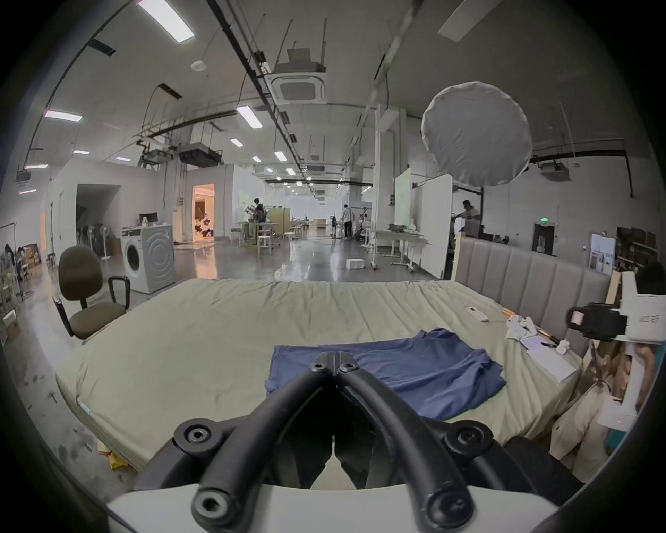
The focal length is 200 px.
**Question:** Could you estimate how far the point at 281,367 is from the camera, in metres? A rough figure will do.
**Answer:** about 0.5 m

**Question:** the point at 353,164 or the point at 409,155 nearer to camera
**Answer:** the point at 409,155

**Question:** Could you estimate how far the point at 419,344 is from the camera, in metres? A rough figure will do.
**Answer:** about 0.6 m

